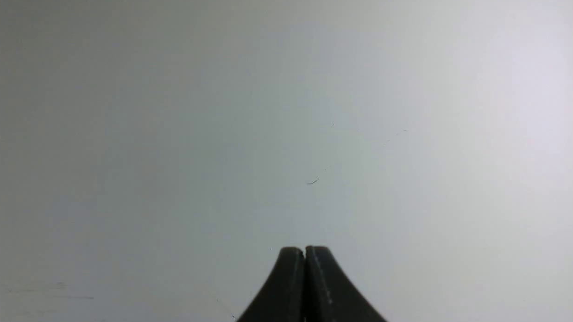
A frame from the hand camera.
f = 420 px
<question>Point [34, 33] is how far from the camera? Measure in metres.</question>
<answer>About 0.951 metres.</answer>
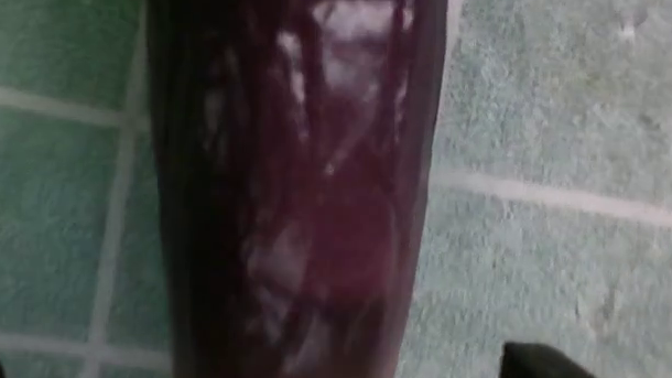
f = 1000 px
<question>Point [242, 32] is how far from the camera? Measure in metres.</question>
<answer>About 0.113 metres.</answer>
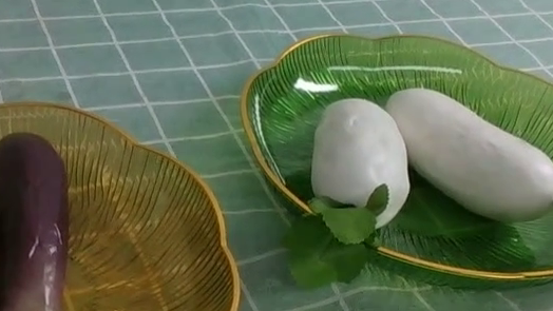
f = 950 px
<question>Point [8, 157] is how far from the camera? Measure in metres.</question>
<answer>About 0.497 metres.</answer>
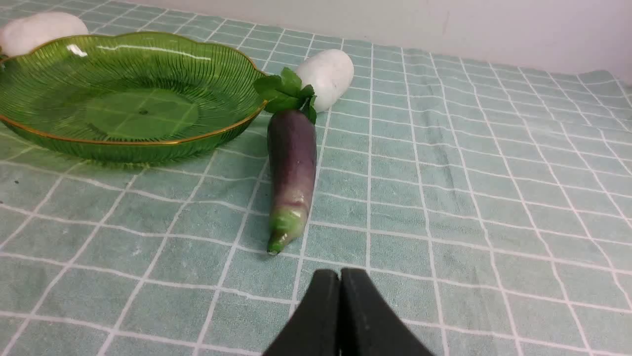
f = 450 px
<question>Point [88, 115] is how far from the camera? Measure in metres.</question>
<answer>About 0.437 metres.</answer>
